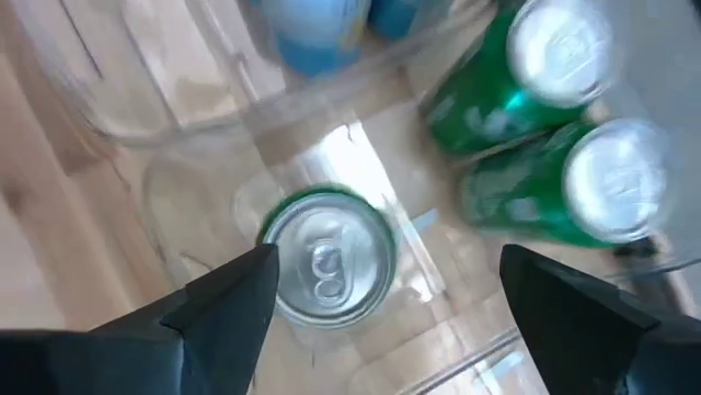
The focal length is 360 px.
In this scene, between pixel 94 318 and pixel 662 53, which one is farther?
pixel 662 53

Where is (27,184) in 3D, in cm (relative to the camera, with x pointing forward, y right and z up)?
(24.8, -23.2, 1.1)

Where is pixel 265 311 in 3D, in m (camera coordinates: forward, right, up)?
(0.094, -0.024, -0.029)

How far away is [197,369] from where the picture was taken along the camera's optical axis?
0.06m

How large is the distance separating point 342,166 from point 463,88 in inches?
4.16

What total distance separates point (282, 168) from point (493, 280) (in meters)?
0.18

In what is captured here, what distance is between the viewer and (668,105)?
0.29 meters

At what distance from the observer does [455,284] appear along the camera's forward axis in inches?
10.79

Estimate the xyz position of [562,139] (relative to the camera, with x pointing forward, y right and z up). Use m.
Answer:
(0.162, 0.094, 0.028)

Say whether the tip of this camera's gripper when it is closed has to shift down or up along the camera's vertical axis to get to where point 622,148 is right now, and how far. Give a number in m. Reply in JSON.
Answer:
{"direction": "up", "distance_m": 0.041}

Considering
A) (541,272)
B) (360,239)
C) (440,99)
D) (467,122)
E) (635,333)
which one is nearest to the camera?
(635,333)

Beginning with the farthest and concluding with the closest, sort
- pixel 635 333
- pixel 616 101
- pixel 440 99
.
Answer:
pixel 616 101
pixel 440 99
pixel 635 333

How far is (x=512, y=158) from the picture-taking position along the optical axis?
203mm

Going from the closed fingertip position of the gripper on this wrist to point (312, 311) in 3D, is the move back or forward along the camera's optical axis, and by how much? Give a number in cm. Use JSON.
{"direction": "forward", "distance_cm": 2.6}

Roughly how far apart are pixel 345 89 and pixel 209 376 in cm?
23.6

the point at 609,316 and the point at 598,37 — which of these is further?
the point at 598,37

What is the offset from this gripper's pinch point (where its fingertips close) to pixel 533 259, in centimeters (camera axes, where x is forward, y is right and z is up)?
(-1.7, 3.6, 0.3)

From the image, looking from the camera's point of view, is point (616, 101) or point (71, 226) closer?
point (71, 226)

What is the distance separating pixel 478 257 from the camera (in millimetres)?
276

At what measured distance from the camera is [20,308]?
24.4 centimetres

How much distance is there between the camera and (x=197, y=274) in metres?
0.26

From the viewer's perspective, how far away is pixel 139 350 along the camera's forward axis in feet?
0.16

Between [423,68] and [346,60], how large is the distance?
0.06 meters

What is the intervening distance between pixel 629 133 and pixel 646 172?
19 millimetres

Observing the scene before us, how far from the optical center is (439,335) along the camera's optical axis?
0.27m

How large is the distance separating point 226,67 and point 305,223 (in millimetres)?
183

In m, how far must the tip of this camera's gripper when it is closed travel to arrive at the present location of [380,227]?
0.03
